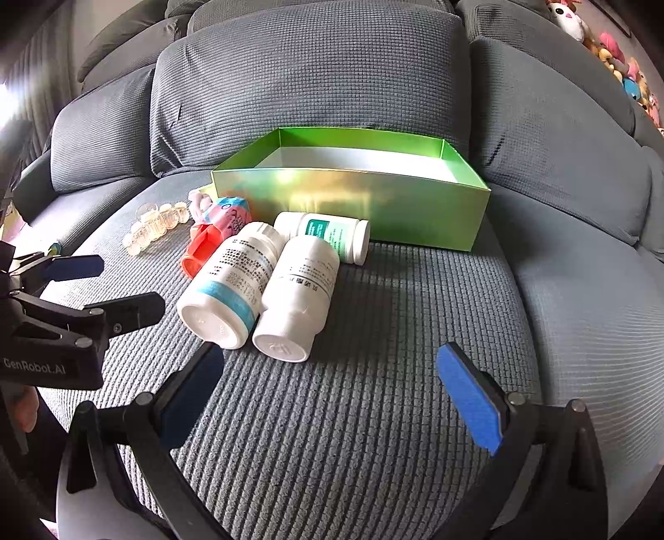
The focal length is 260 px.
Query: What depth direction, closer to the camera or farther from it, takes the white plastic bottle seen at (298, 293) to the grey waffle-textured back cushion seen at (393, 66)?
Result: farther
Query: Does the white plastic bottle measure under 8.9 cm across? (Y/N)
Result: Y
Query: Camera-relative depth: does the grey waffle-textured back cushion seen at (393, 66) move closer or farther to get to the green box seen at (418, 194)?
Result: closer
